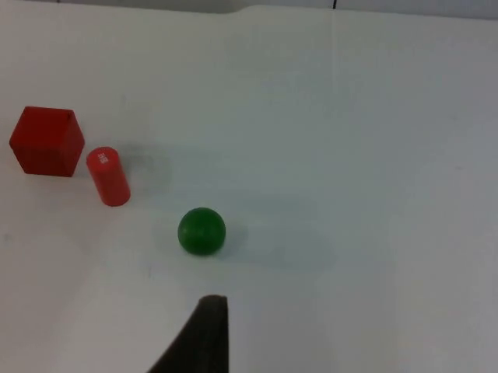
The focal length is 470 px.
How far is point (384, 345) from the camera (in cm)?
39.6
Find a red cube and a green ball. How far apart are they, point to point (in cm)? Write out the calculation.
Red cube: at (47, 141), depth ≈ 44.8 cm
Green ball: at (201, 228), depth ≈ 41.5 cm
Difference in the image plane ≈ 16.7 cm
Depth difference = 44.8 - 41.5 = 3.3 cm
Straight-line distance = √(difference in the image plane² + depth difference²) = √(16.7² + 3.3²) = 17.0 cm
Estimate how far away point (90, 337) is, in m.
0.391
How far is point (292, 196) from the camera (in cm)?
48.1
